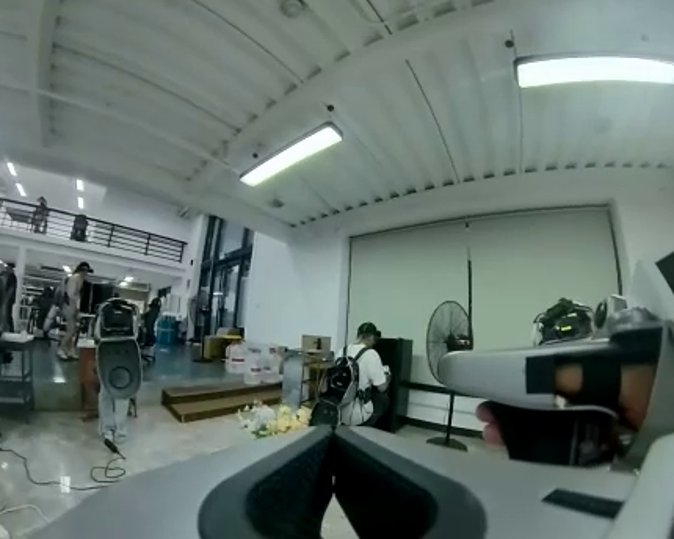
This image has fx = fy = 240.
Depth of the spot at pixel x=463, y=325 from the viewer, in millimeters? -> 1994
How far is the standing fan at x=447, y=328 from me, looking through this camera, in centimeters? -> 207.1
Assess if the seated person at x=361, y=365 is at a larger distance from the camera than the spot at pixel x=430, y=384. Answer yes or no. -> no
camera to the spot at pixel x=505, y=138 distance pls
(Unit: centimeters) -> 187.8
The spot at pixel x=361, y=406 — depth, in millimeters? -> 1760
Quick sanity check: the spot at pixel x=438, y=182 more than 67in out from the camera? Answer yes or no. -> yes
